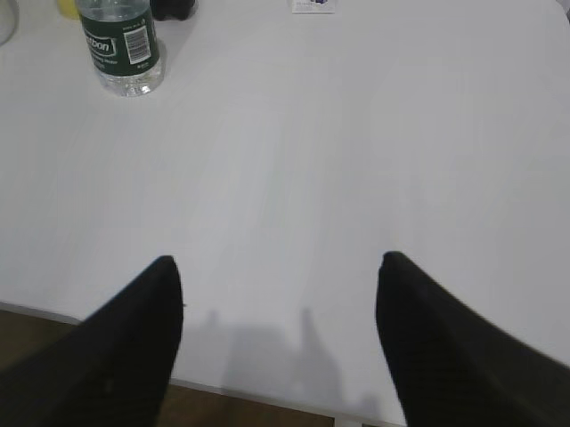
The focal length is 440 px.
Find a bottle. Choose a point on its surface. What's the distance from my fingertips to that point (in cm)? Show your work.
Where the fingertips would meet: pixel (282, 288), depth ~ 12.1 cm
Bottle: pixel (118, 26), depth ~ 34.0 cm
Forward = object depth - fingertip depth = 34.0 - 12.1 = 21.9 cm
Right of the fingertips ~ -12.9 cm
Down from the fingertips ~ -15.7 cm
Distance = sqrt(forward**2 + right**2 + down**2) = sqrt(21.9**2 + (-12.9)**2 + (-15.7)**2) = 29.9 cm
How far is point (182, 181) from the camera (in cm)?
34.3
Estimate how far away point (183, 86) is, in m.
0.406
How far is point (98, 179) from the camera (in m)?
0.338
